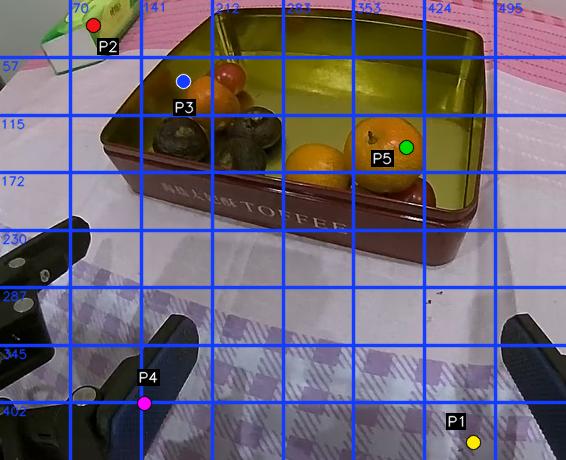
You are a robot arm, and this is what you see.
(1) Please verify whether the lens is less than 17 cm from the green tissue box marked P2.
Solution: No
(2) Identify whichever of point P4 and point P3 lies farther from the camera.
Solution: Point P3
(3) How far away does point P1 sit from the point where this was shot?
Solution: Around 13.6 cm
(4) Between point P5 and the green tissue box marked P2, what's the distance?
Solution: Around 41.7 cm
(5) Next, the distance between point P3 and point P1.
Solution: Around 32.9 cm
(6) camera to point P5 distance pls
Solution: Around 16.4 cm
